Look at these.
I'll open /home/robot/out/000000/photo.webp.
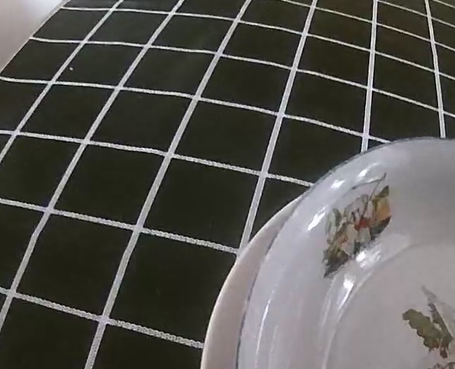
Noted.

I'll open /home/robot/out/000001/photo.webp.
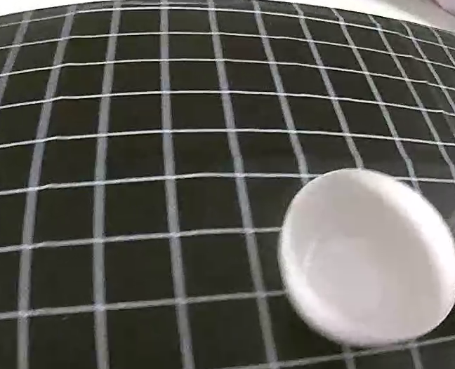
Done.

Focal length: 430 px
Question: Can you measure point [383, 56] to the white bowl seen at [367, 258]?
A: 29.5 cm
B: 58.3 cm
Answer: A

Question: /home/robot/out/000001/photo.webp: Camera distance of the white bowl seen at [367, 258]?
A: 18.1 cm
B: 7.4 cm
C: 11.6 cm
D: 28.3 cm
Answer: D

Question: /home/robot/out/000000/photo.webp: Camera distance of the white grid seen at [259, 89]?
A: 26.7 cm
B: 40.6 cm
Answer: A

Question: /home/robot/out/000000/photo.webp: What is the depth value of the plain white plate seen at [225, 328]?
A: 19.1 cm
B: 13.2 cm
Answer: B

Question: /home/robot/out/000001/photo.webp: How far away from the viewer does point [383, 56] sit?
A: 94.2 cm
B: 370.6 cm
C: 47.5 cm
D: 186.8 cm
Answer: C

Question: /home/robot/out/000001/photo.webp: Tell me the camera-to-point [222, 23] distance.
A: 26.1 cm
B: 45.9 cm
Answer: B

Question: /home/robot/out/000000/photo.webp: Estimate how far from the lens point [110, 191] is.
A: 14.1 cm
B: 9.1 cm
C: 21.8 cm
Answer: C

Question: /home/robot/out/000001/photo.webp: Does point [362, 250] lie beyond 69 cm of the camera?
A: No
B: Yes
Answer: A

